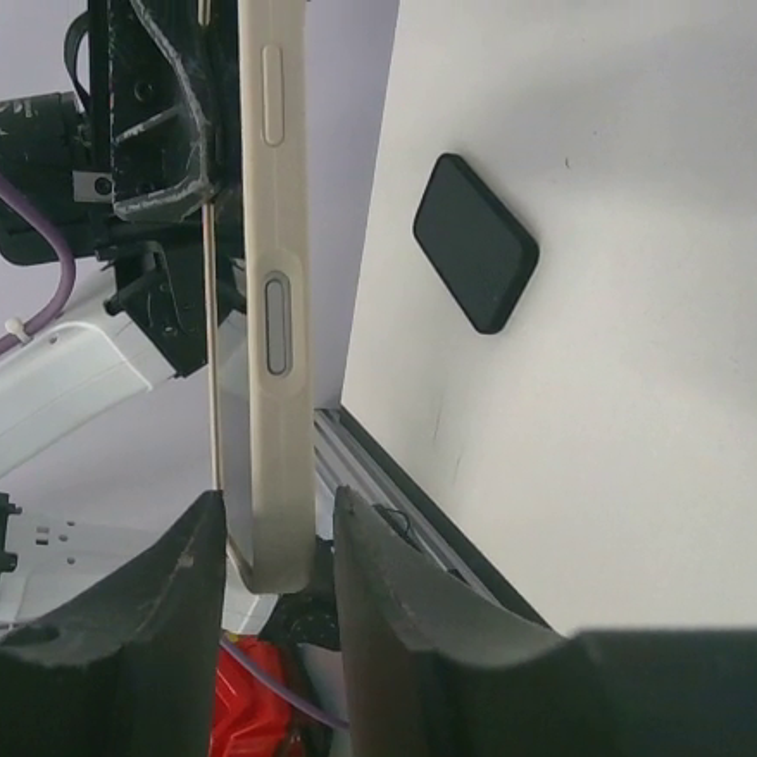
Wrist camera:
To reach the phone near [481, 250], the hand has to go right.
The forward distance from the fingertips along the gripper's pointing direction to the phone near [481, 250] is 0.308 m.
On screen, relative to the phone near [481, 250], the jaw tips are lower.
